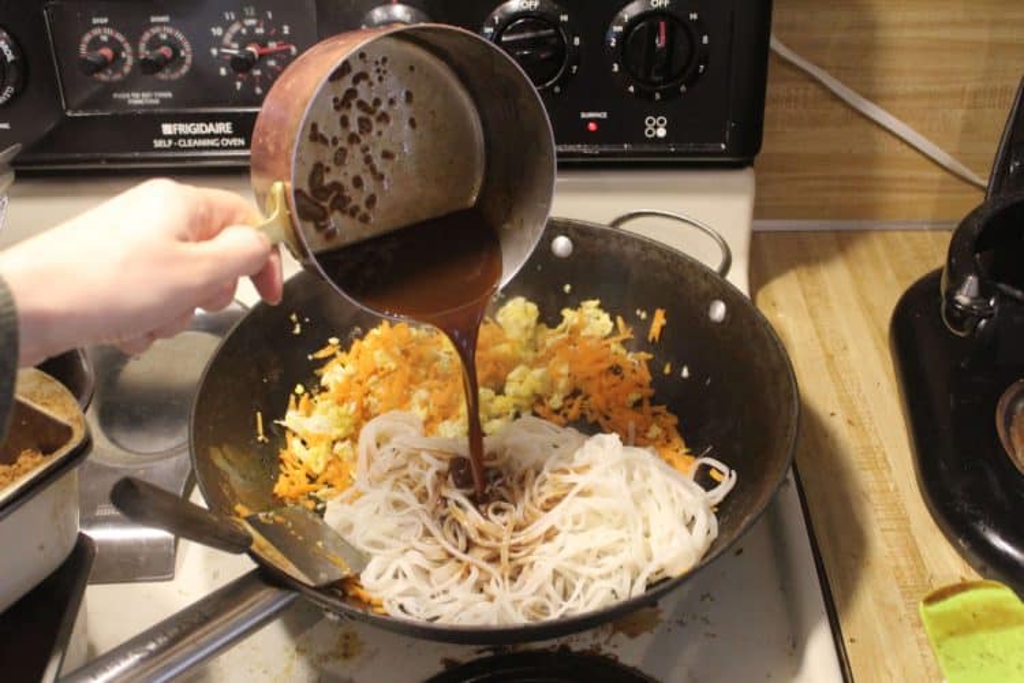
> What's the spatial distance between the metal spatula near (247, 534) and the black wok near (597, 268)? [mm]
310 millimetres.
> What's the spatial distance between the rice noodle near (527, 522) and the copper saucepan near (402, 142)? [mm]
222 millimetres.
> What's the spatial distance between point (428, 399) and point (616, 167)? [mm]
184 millimetres.
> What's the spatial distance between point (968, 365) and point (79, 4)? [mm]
549 millimetres.
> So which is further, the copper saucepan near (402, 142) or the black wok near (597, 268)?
The black wok.
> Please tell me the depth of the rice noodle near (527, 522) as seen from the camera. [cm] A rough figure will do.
85 centimetres.
